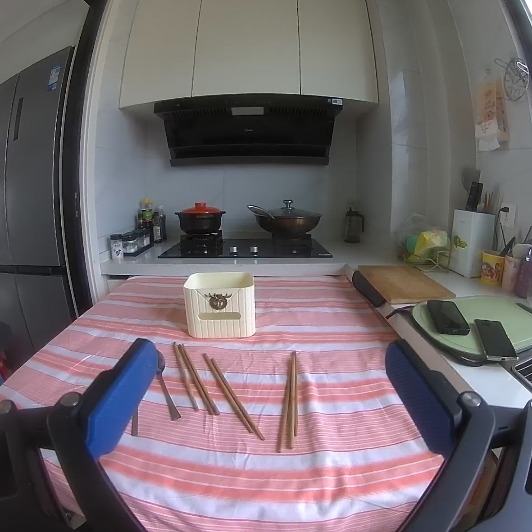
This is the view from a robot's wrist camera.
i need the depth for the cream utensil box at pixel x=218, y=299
approx. 0.601 metres
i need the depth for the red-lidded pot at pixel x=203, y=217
approx. 1.253 metres
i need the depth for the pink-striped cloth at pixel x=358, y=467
approx. 0.271 metres
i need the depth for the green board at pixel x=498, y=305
approx. 0.561 metres
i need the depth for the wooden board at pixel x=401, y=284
approx. 0.751 metres
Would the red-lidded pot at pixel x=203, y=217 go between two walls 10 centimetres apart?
no
